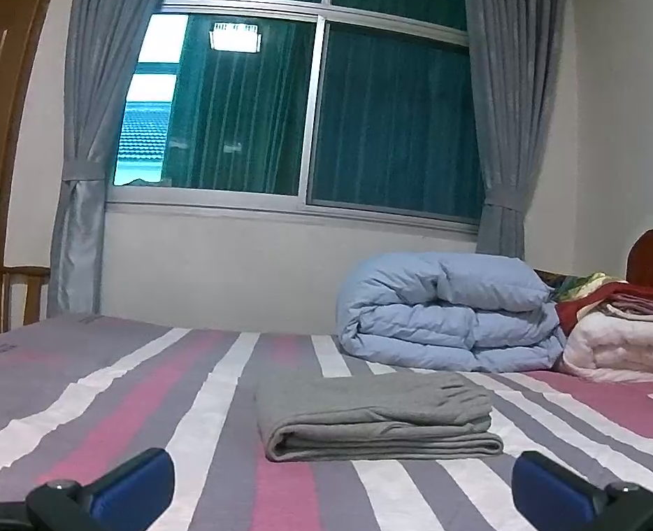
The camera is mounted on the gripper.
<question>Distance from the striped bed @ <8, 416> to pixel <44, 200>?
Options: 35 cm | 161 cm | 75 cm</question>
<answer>161 cm</answer>
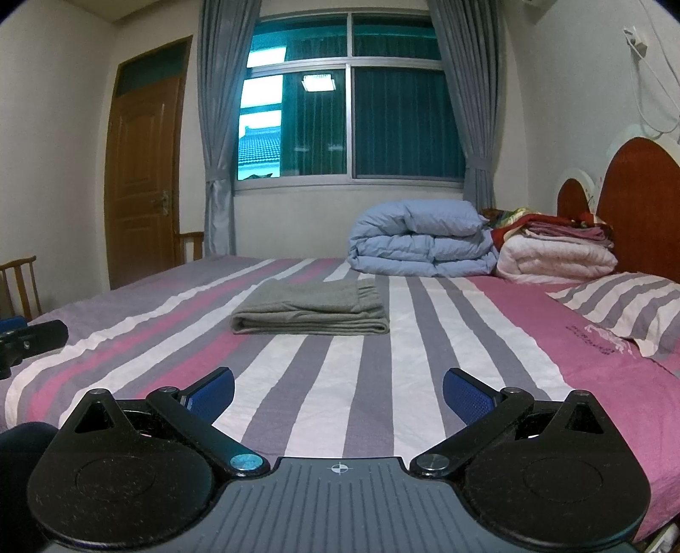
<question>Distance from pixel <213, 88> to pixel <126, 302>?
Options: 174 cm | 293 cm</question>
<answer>174 cm</answer>
